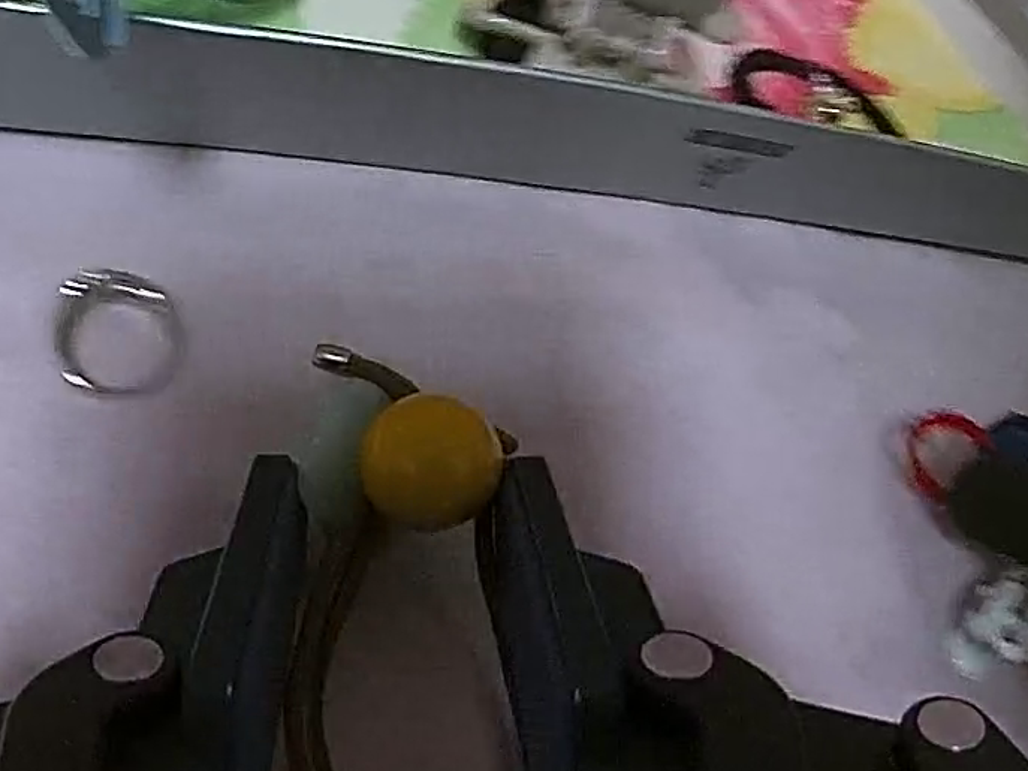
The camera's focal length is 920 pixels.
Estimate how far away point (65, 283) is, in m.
0.146
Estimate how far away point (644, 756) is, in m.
0.070
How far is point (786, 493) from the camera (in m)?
0.152
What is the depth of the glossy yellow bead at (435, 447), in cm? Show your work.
Physical span: about 1.8 cm
Edge pixels: (397, 524), (459, 401)
Span in the image = sqrt((459 - 397)^2 + (524 - 401)^2) = 138 px
Distance from the camera = focal length * physical span / span in the image = 920 * 1.8 / 138 = 12.0 cm
